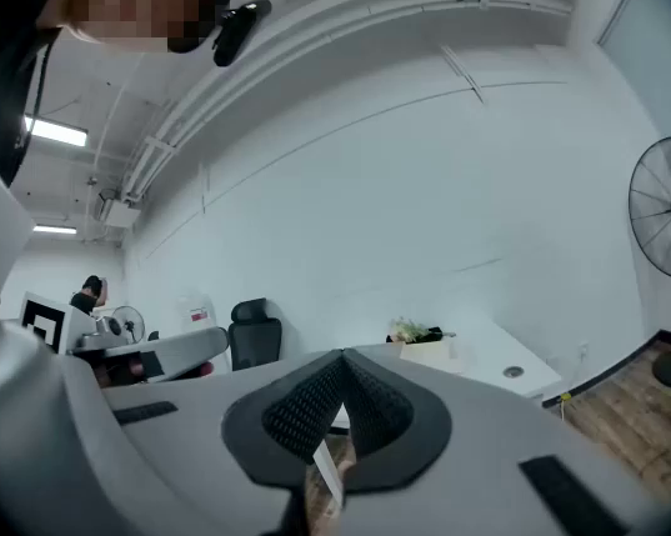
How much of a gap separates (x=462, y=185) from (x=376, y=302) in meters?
0.83

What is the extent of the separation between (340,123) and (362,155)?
13.74 inches

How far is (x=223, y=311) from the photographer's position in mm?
1631

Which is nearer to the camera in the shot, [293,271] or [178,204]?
[293,271]

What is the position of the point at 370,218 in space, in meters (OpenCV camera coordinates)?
(0.207, -0.295, 1.073)

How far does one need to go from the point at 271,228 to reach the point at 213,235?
31.14 inches

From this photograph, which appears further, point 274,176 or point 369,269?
point 274,176

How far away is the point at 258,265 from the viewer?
4.678 feet

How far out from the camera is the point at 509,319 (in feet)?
2.58

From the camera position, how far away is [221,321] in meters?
1.65

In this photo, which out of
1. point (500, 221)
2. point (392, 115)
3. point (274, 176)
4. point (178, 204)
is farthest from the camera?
point (178, 204)

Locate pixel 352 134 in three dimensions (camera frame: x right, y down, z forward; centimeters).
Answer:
(11.4, -90.3, 109.3)

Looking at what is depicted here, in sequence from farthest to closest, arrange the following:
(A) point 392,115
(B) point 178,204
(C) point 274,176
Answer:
(B) point 178,204 > (C) point 274,176 > (A) point 392,115

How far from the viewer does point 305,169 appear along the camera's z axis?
123.8cm

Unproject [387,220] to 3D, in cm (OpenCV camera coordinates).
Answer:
(30.2, -27.3, 103.5)

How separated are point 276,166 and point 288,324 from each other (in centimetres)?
121.6

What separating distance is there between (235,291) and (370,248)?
122.0 cm

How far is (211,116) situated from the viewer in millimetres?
1242

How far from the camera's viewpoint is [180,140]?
1.39 meters

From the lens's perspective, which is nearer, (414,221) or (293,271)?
(414,221)

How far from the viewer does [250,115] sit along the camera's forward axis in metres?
1.49

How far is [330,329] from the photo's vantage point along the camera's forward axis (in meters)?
1.20

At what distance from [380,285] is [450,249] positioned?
0.44 m
